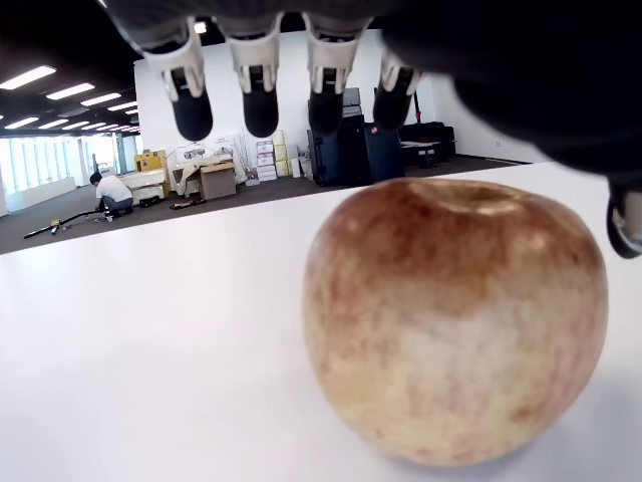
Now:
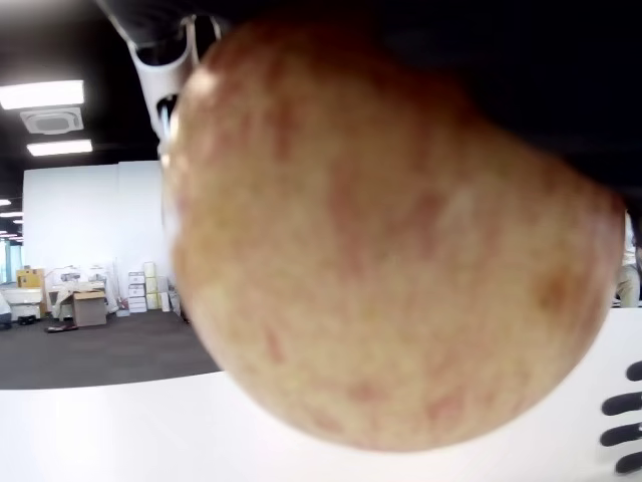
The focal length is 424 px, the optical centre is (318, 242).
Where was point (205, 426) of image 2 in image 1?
hidden
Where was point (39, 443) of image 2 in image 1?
[242, 244]
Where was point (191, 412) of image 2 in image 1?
hidden
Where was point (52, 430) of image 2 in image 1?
[253, 233]
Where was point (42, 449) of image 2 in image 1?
[250, 246]
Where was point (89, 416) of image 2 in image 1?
[291, 218]
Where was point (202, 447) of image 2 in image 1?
hidden
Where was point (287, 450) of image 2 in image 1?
hidden
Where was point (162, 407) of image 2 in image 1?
hidden
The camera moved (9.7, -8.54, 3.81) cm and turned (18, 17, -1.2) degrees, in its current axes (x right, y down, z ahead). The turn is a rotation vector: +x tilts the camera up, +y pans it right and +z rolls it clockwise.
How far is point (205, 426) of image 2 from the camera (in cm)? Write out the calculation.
Same point in image 1: hidden, so can't triangulate
Estimated depth ≈ 37.9 cm
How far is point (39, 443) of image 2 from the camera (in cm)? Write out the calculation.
Same point in image 1: (242, 244)
Lens distortion: too large to triangulate
Estimated depth ≈ 29.2 cm
